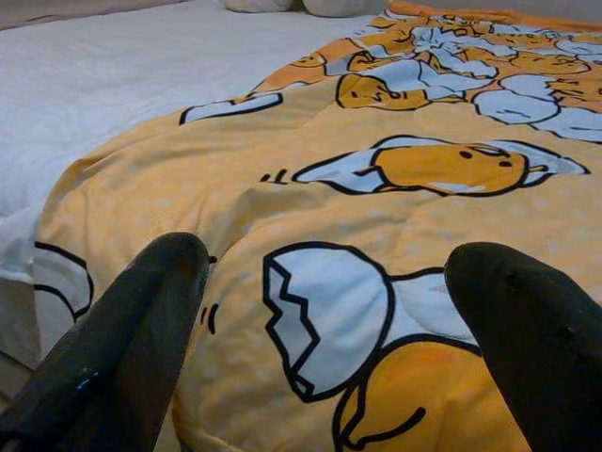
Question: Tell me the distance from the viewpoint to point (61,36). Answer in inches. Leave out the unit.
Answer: 37.1

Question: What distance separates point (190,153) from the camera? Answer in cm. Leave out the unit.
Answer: 39.1

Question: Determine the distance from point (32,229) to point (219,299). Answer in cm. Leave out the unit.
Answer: 22.9

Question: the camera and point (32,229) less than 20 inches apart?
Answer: yes

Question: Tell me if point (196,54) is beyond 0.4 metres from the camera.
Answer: yes

